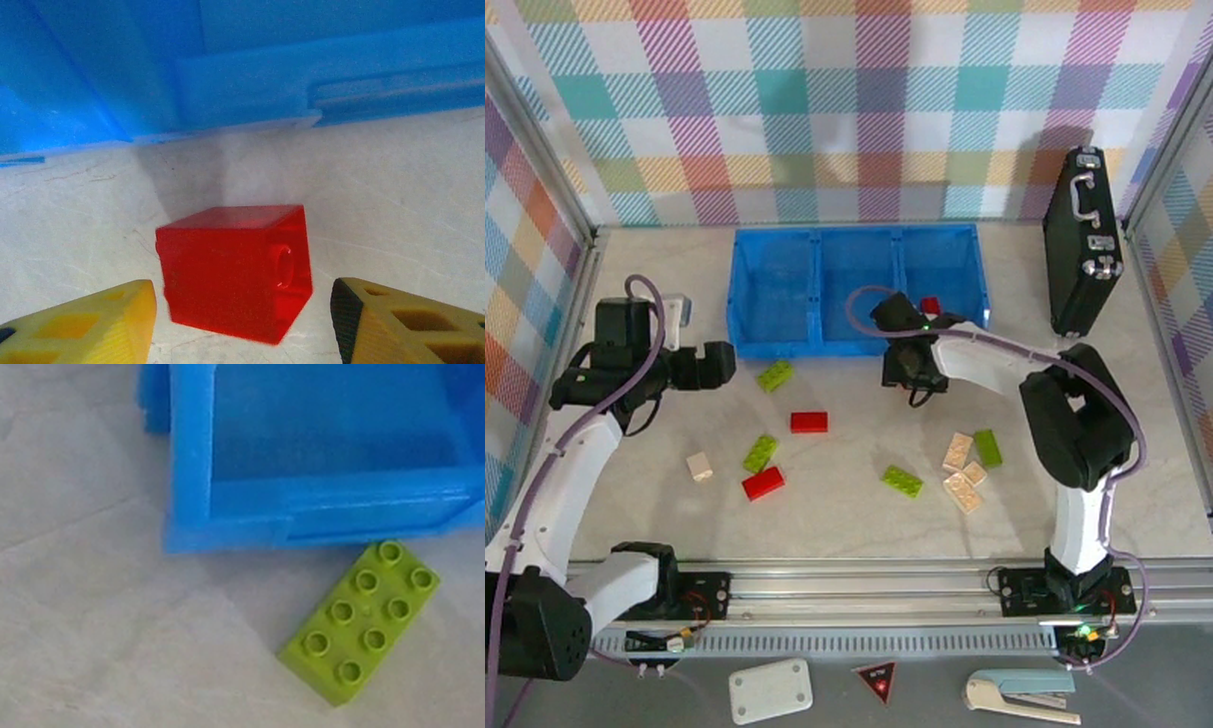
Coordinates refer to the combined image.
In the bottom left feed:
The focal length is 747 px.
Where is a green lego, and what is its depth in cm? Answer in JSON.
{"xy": [361, 624], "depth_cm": 28.3}
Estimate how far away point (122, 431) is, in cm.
30.5
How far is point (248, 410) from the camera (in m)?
0.317
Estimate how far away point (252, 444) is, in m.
0.312
